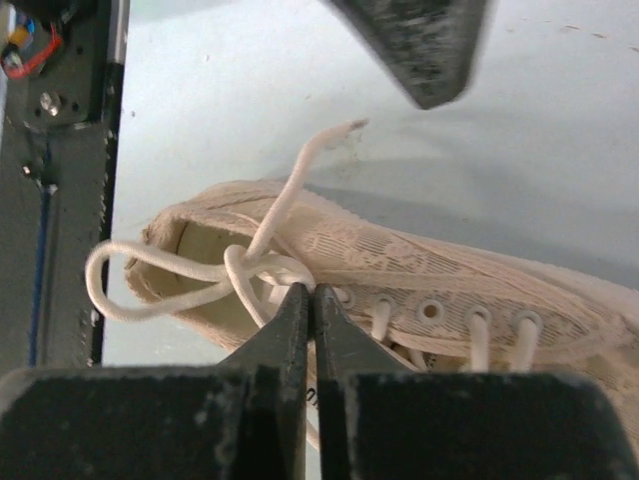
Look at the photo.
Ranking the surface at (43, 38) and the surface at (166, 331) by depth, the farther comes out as the surface at (43, 38).
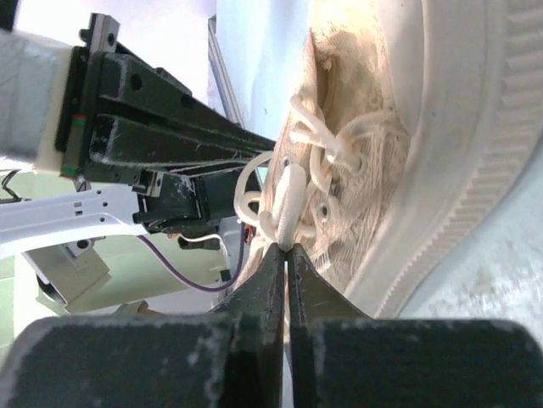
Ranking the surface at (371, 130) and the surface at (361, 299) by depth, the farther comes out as the surface at (361, 299).
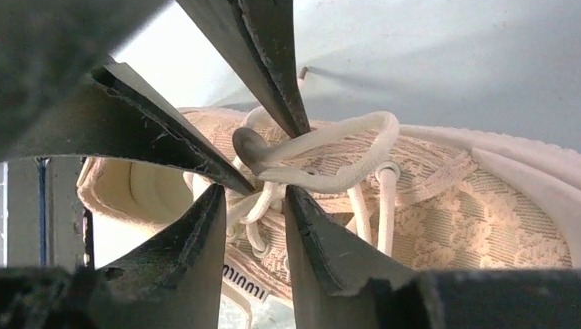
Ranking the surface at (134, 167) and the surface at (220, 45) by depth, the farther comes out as the surface at (134, 167).
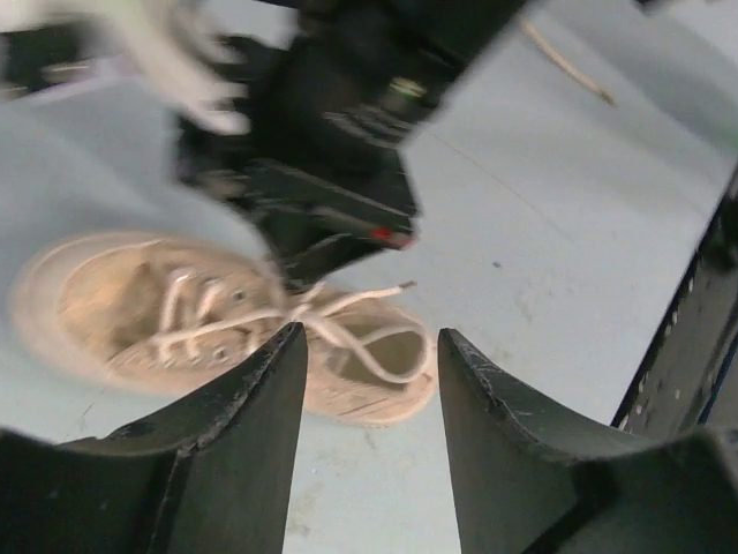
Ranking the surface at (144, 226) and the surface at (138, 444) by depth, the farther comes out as the surface at (144, 226).
